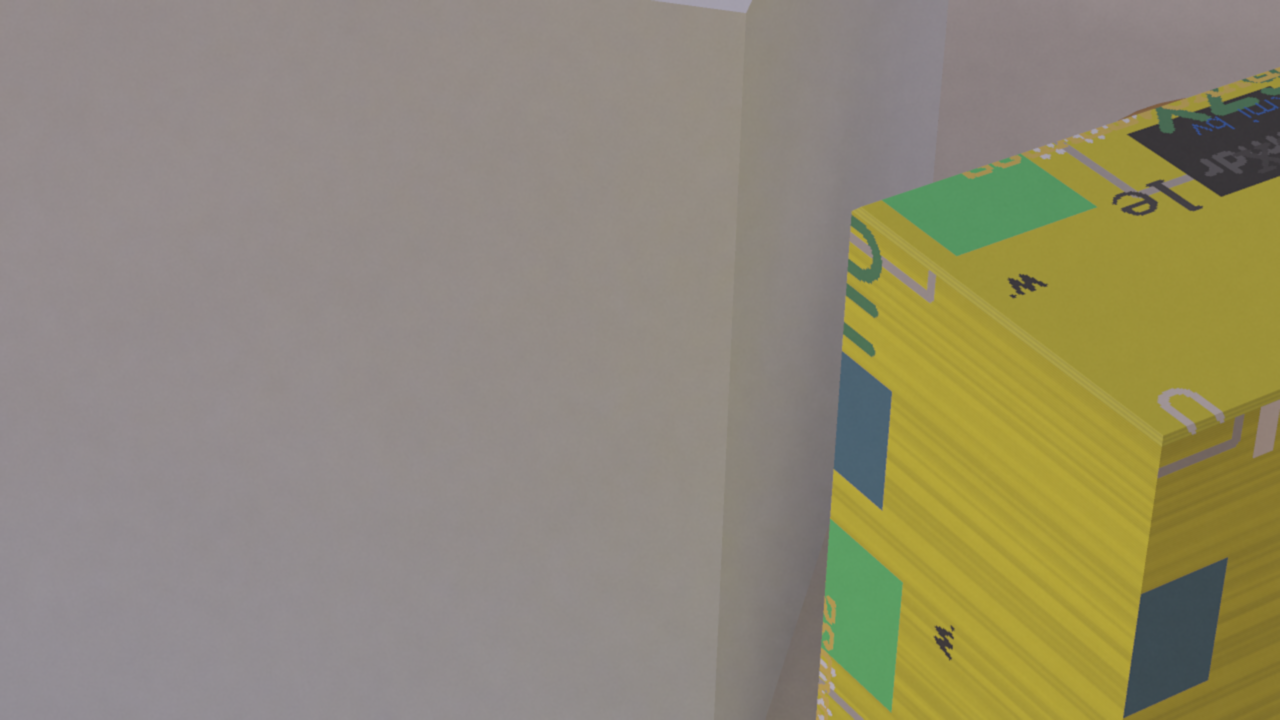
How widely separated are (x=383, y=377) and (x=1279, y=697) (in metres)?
0.27

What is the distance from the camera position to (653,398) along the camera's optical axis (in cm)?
60.8

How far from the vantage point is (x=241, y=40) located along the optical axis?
0.59 m

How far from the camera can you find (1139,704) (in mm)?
372

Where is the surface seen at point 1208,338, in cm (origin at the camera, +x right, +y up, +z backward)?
(6.7, 0.3, -36.6)

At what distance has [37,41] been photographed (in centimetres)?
59.7

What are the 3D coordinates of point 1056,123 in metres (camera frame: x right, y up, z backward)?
(0.130, 0.074, -0.968)

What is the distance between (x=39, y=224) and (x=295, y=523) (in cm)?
8.3

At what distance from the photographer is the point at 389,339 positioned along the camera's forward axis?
61.6cm

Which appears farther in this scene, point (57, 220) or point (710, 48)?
point (57, 220)

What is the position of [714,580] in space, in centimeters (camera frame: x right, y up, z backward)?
(1.5, -4.5, -63.0)

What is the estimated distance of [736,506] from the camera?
2.085 feet

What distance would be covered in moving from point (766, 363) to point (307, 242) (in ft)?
0.34

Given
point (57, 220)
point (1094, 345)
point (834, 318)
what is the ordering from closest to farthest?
point (1094, 345) < point (57, 220) < point (834, 318)

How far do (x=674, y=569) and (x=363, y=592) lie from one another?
0.07 metres

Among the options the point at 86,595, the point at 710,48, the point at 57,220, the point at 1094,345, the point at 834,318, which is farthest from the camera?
the point at 834,318

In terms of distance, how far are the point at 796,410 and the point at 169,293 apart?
0.506 feet

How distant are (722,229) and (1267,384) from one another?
9.20 inches

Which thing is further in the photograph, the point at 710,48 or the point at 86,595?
the point at 86,595

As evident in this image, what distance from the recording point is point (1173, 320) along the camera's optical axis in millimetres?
369

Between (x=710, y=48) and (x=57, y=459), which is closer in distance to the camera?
(x=710, y=48)

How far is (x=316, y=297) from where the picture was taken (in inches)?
24.21

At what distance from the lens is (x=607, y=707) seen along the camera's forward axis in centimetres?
65.6
